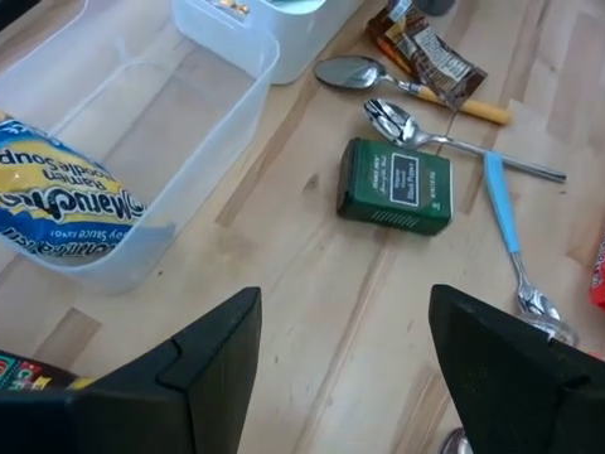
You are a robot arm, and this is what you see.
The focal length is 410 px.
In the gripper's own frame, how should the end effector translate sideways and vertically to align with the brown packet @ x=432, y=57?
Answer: You'd move 10.8 centimetres to the right and 7.9 centimetres up.
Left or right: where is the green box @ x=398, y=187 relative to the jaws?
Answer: Going by the photo, right.
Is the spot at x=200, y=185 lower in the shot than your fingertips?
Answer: No.
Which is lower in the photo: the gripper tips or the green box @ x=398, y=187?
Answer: The gripper tips are lower in the photo.
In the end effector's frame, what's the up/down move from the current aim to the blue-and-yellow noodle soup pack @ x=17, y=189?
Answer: Move 1.0 centimetres up.
